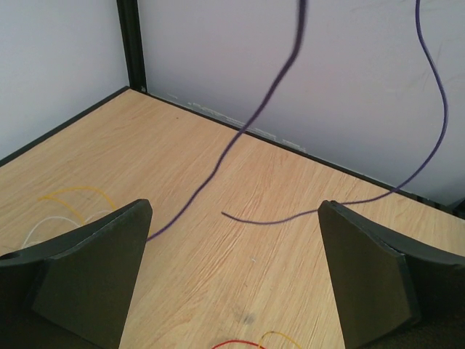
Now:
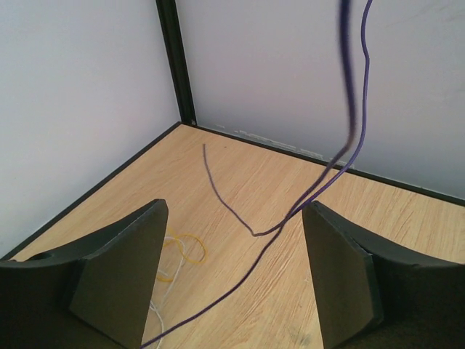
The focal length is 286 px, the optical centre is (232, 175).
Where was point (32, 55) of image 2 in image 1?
out of view
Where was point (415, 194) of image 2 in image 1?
[359, 180]
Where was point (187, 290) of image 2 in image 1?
hidden
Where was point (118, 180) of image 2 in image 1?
[51, 144]
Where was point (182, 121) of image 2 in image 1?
[130, 86]
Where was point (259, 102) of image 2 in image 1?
[216, 74]
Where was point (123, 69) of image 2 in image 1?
[62, 13]
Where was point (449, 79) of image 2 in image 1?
[401, 72]
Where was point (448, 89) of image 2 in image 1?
[399, 82]
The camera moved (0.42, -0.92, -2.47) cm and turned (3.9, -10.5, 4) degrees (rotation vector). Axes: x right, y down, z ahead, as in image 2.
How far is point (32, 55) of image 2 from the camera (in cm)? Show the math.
Same point in image 1: out of view, so can't triangulate
Estimated depth ≈ 41.5 cm
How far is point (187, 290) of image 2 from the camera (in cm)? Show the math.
Same point in image 1: hidden, so can't triangulate
Estimated depth ≈ 37.9 cm
